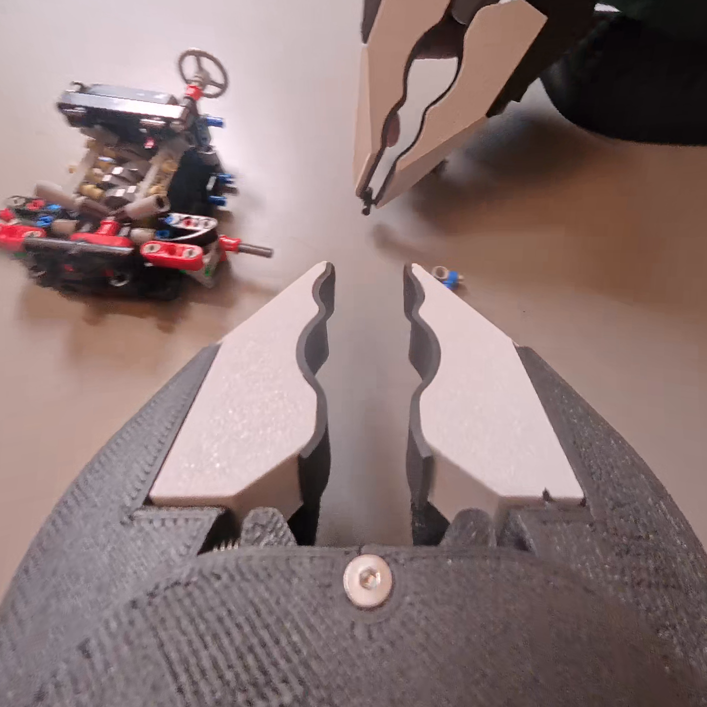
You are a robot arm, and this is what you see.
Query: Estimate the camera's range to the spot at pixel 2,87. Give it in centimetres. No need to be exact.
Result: 23 cm
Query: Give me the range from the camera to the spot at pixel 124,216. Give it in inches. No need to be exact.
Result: 7 in
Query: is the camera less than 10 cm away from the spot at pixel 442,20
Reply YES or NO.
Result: NO
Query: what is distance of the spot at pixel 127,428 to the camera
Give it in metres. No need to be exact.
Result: 0.08 m
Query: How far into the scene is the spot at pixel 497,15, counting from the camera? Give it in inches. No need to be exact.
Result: 6 in
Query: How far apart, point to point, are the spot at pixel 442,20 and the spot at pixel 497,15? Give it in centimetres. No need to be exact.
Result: 2 cm
